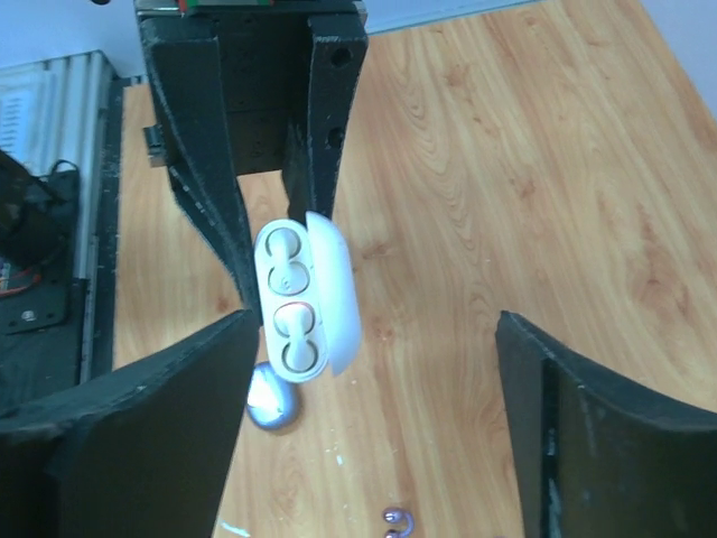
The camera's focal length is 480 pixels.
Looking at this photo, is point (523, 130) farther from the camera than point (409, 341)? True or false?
true
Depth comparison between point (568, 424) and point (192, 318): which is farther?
point (192, 318)
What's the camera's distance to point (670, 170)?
approximately 51.0 cm
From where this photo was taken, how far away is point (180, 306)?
approximately 52.0 cm
